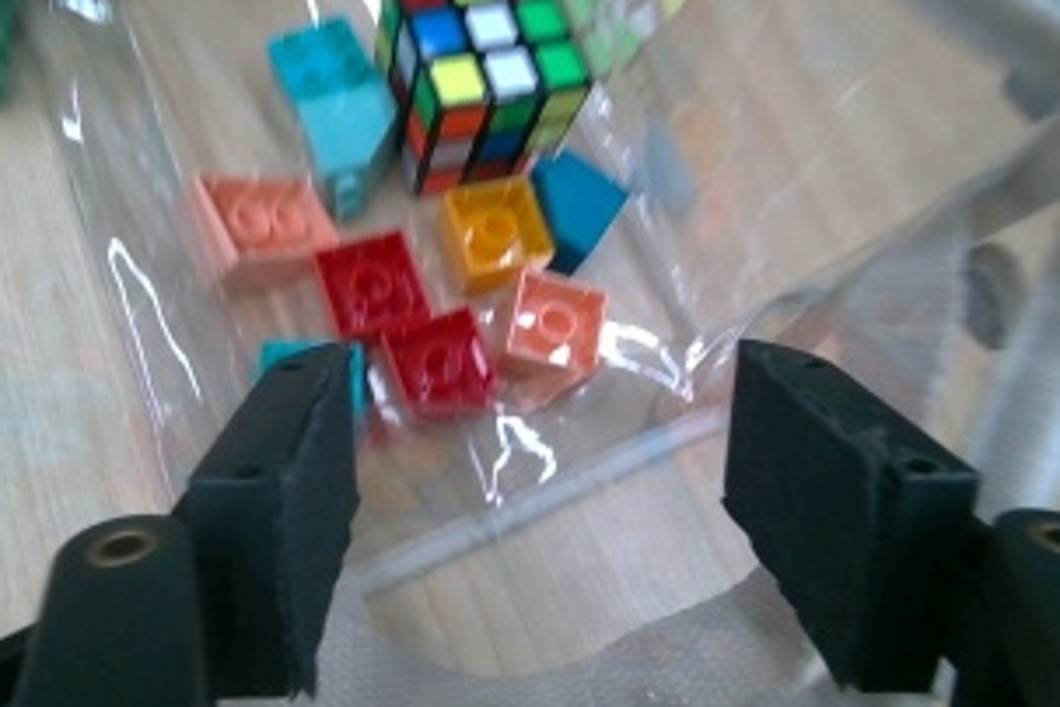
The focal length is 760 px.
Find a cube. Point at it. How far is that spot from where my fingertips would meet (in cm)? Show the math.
Where the fingertips would meet: pixel (538, 388), depth ≈ 11.2 cm
Cube: pixel (481, 64), depth ≈ 24.2 cm
Forward = object depth - fingertip depth = 24.2 - 11.2 = 13.0 cm
Right of the fingertips ≈ -0.8 cm
Down from the fingertips ≈ -9.5 cm
Distance = √(forward² + right² + down²) = √(13.0² + (-0.8)² + (-9.5)²) = 16.1 cm
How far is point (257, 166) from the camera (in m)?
0.276
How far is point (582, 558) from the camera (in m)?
0.260
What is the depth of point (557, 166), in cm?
27.0
